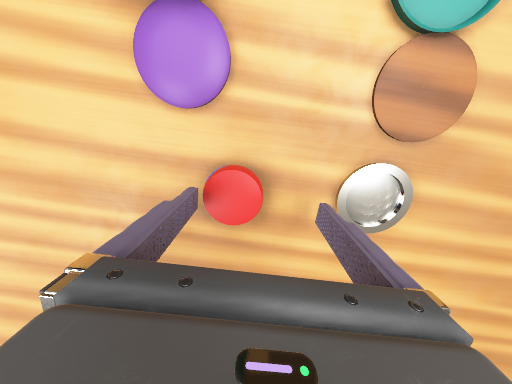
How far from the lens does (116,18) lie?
18.3 centimetres

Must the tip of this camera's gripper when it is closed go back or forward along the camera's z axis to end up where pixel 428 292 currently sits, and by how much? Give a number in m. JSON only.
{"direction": "back", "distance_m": 0.117}

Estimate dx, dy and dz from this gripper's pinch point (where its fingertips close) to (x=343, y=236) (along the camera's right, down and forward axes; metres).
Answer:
(0.065, 0.020, -0.060)

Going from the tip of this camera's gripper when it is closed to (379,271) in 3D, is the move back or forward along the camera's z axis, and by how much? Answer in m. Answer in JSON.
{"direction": "back", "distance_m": 0.102}

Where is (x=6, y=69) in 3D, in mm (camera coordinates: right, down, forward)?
(-255, -125, 197)

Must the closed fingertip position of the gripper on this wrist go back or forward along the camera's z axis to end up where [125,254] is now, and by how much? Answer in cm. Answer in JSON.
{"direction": "back", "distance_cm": 11.6}

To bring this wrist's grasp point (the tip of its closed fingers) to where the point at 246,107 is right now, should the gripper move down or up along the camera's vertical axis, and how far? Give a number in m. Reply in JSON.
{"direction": "up", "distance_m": 0.104}

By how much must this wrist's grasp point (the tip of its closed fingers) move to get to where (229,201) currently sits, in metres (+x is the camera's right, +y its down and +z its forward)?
(-0.031, -0.004, 0.001)

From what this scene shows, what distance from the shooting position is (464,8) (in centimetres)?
17.6

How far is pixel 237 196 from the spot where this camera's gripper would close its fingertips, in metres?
0.024

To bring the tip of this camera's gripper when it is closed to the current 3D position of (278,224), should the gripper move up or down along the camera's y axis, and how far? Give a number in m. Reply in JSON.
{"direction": "down", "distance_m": 0.027}

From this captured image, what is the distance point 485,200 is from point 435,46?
190mm

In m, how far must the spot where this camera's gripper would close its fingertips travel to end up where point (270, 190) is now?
0.034

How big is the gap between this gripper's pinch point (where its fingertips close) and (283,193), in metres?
0.042

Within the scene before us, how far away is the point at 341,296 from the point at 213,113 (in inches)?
7.86

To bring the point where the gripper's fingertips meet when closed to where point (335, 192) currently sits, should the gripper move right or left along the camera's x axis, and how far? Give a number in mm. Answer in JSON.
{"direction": "right", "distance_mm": 93}

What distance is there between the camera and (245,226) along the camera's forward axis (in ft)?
0.814

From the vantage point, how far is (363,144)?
0.216 m

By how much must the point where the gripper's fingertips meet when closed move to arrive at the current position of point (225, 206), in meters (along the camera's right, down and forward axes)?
(-0.036, 0.001, 0.003)

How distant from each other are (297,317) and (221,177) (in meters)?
0.160
